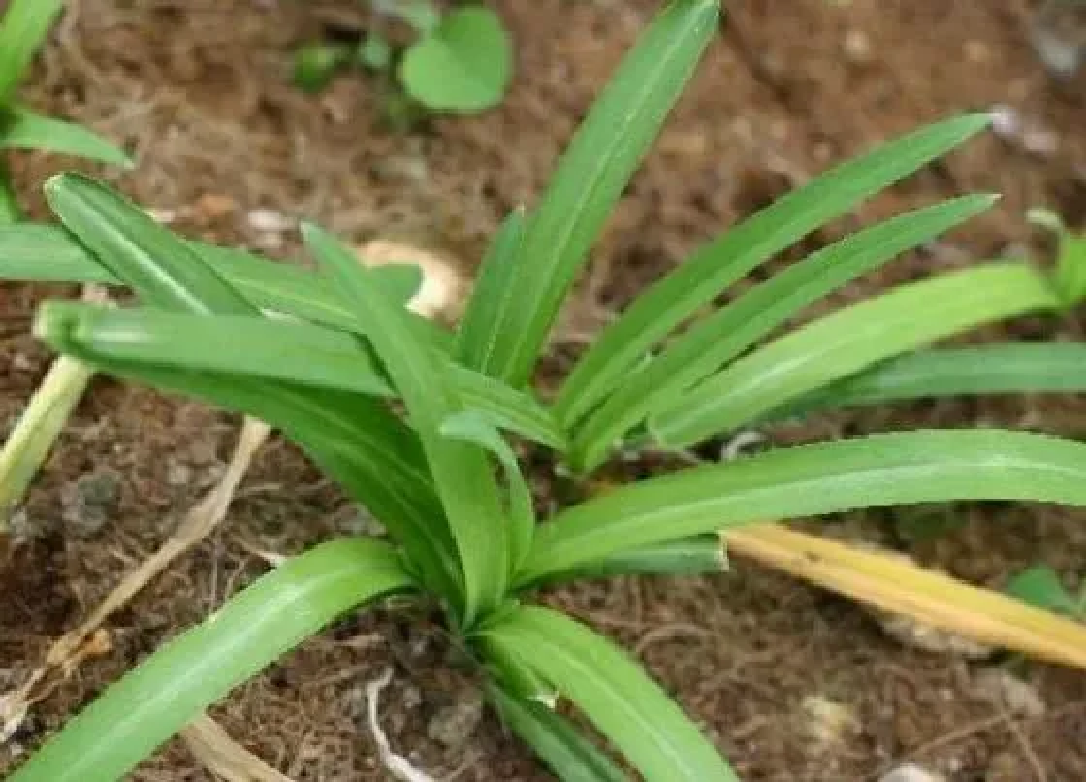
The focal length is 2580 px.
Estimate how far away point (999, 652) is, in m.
0.872
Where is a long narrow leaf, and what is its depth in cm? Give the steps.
Location: (280, 356)
Edges: (43, 305), (551, 418)
Size in pixels = √((551 − 43)² + (418 − 305)²) = 520 px
Real size ≈ 14.0 cm
Depth = focal length × real size / size in pixels = 2580 × 14.0 / 520 = 69.5 cm
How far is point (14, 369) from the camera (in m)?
0.833
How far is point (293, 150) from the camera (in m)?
0.943
